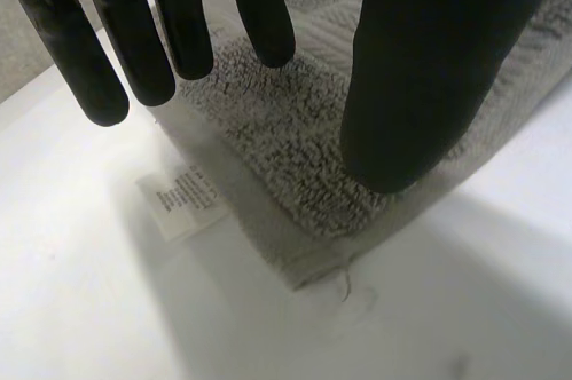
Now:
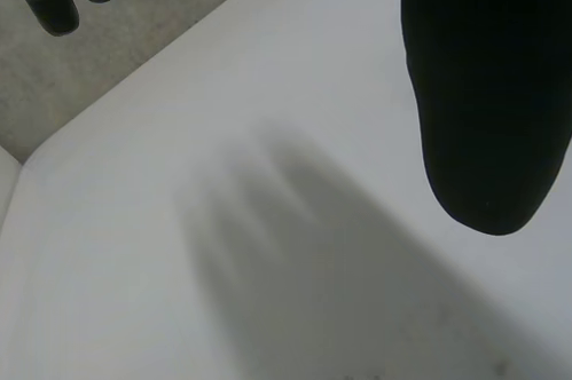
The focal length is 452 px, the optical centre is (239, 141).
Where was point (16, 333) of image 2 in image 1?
out of view
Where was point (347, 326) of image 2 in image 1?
[244, 335]
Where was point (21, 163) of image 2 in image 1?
out of view
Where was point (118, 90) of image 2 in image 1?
[11, 101]
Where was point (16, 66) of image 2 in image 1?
out of view
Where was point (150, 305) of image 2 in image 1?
out of view
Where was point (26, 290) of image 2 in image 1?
out of view
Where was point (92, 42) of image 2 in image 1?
out of view
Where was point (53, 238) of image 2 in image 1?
out of view
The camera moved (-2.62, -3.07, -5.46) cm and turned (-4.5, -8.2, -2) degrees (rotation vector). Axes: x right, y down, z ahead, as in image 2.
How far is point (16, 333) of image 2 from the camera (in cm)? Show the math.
Match in image 1: out of view, so can't triangulate
Estimated depth ~ 32.6 cm
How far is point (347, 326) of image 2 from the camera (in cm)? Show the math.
Match in image 1: (244, 335)
Lens distortion: small
With the camera's turn undone = (244, 335) rotated by (4.5, 8.2, 2) degrees = (302, 297)
Disparity in x = 302 - 347 = -45 px
Pixels from centre = 302 - 239 = 63 px
Depth = (focal length * move right - pixels from centre * move ahead) / disparity = (452 * (-2.62) - 63 * (-5.46)) / (-45) = (-1184.24 - (-343.98)) / (-45) = -840.26 / (-45) = 18.7 cm
